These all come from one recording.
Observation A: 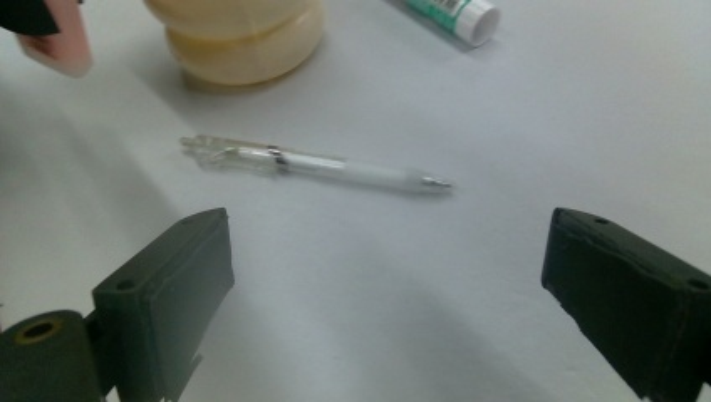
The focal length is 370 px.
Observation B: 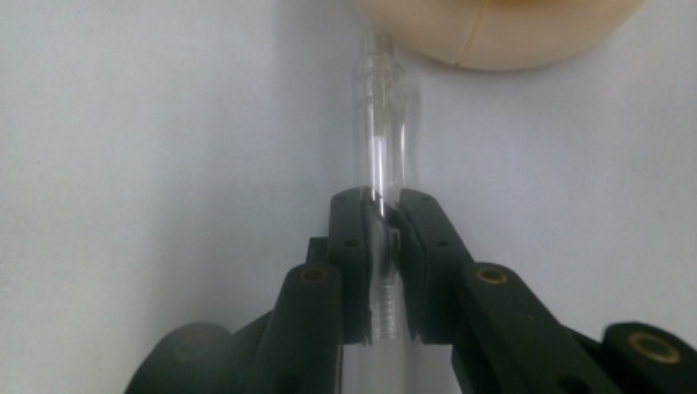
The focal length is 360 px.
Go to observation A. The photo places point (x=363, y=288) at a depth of 154 millimetres.
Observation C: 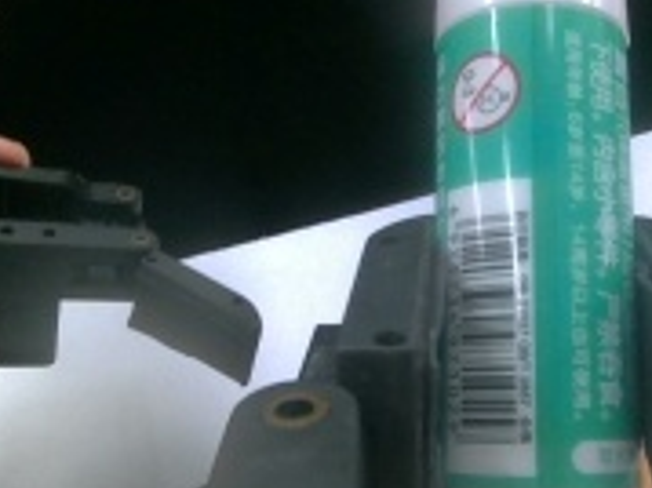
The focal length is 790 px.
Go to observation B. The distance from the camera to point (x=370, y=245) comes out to 89 millimetres.
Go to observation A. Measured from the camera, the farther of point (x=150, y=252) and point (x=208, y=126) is point (x=208, y=126).
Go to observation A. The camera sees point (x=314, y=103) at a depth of 219 millimetres.
